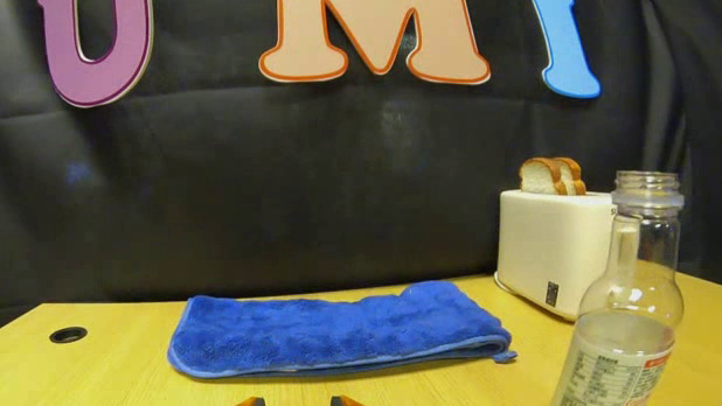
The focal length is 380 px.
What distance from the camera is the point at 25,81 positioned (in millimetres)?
352

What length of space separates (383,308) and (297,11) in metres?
0.447

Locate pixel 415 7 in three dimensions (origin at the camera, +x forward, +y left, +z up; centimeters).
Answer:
(50.3, -9.6, 34.3)

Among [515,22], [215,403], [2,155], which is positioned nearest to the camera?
[215,403]

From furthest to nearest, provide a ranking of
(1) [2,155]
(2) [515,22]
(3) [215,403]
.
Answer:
(2) [515,22]
(1) [2,155]
(3) [215,403]

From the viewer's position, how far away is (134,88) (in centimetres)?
40.5

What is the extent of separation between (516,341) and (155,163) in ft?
1.590

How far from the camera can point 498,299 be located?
1.521 ft

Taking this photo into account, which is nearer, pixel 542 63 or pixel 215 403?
pixel 215 403

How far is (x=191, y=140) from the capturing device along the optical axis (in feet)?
1.428

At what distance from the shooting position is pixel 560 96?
57.6 centimetres

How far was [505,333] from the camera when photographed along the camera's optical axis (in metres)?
0.301

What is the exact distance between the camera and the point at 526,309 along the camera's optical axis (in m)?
0.418

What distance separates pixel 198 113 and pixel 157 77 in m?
0.084

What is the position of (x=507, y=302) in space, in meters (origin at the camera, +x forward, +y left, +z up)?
(0.446, -0.196, -0.140)

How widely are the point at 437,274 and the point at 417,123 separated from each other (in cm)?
25.4

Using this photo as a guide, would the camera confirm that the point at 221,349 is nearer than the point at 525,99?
Yes

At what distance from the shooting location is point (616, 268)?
0.483 feet

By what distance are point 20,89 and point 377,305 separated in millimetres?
597

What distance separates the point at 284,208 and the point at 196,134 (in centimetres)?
15.9

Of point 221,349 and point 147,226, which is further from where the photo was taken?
point 147,226

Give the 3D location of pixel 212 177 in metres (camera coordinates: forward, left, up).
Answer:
(0.449, 0.188, 0.040)

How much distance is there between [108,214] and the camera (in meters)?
0.414
